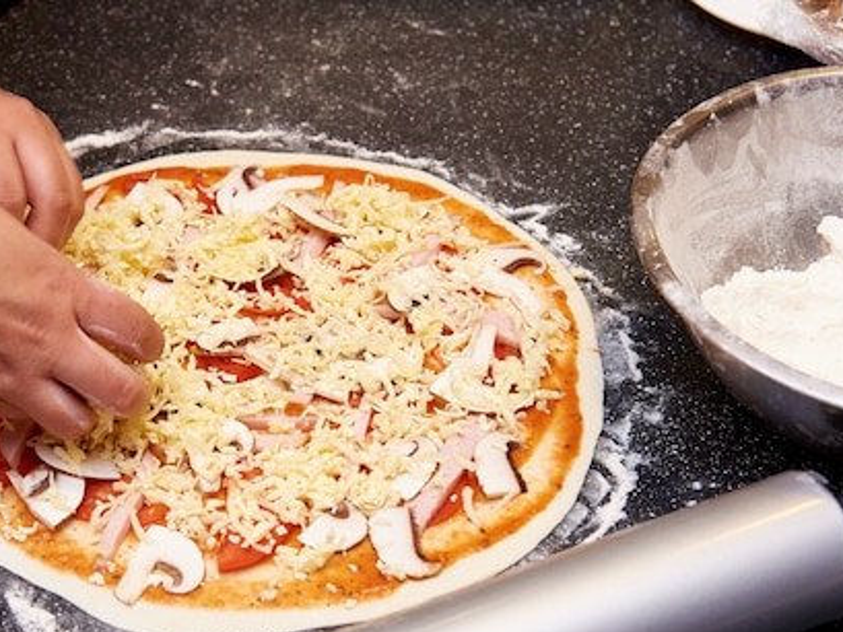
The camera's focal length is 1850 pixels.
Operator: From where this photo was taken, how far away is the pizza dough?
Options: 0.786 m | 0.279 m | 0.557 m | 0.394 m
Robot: 0.786 m
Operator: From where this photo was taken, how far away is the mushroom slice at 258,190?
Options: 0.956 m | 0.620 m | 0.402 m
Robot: 0.956 m
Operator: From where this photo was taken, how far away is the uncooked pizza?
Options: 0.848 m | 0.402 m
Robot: 0.848 m
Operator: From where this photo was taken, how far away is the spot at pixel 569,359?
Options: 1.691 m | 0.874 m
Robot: 0.874 m
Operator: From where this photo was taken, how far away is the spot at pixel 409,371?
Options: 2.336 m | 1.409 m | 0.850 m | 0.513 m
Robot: 0.850 m
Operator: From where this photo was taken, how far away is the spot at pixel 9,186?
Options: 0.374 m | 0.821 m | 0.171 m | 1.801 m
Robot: 0.821 m
